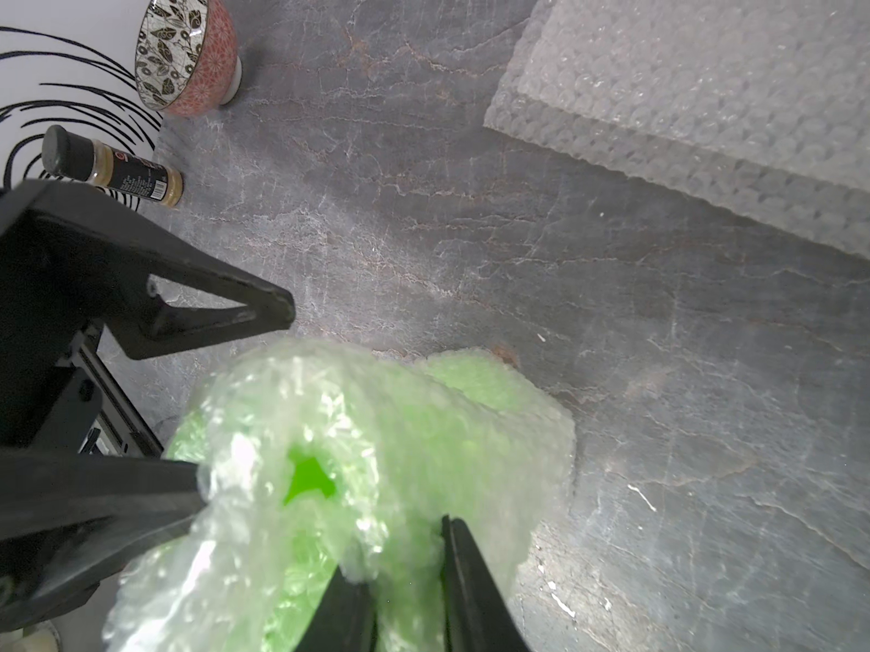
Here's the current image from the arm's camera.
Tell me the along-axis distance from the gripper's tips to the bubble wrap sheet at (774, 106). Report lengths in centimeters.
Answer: 13
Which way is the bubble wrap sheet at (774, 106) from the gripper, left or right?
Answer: right
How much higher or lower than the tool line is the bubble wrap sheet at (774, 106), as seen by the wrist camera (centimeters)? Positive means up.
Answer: 10
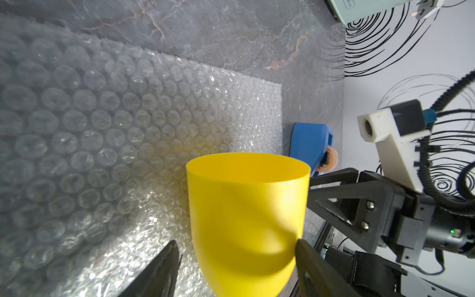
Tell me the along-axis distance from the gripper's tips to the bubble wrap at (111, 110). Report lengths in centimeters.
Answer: 3
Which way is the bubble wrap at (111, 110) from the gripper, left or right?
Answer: left
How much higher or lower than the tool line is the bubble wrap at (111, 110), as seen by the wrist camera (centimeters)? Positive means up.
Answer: 6
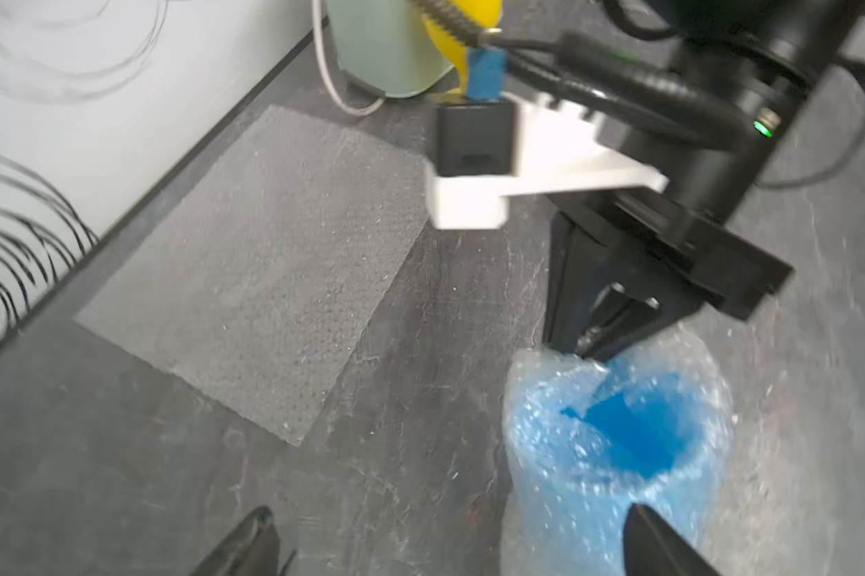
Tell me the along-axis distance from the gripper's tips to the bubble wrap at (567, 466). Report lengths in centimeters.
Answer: 7
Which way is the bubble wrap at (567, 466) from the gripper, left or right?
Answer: right
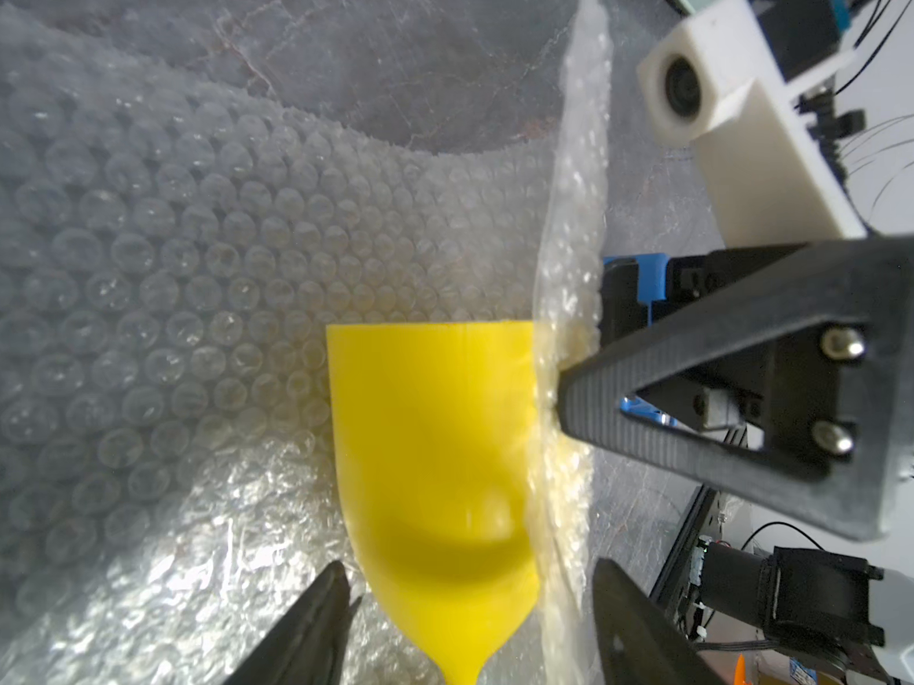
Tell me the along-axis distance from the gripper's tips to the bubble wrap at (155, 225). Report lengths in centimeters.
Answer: 5
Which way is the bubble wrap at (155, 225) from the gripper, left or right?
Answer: left
